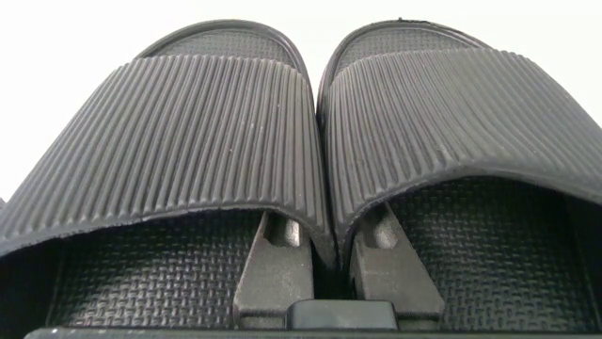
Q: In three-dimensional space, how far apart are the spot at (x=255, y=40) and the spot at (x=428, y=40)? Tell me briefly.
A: Looks like 8.2 centimeters.
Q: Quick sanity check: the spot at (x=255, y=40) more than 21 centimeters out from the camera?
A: No
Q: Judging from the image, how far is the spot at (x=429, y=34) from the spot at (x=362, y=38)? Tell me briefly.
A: Somewhere around 3.2 centimeters.
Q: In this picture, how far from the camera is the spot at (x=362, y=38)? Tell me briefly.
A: 15.1 centimeters, roughly.
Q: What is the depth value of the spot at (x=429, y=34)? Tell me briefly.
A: Approximately 14.8 centimeters.
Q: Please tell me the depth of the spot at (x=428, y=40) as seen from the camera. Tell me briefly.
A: It's 14.5 centimeters away.
